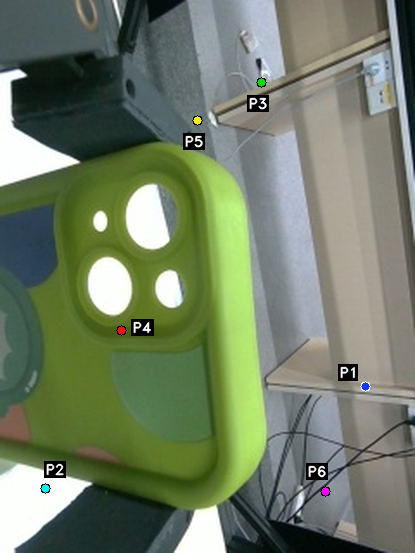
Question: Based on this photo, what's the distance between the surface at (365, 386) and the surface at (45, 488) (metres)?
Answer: 1.44 m

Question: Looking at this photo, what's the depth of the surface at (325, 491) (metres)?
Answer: 2.08 m

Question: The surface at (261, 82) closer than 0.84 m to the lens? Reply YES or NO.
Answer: NO

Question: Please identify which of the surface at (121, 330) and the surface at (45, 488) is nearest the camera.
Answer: the surface at (121, 330)

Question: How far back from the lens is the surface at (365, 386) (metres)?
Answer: 1.44 m

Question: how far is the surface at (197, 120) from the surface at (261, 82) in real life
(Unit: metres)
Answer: 0.67 m

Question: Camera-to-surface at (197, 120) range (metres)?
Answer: 1.52 m

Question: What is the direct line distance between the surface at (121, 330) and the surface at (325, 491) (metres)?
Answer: 2.44 m

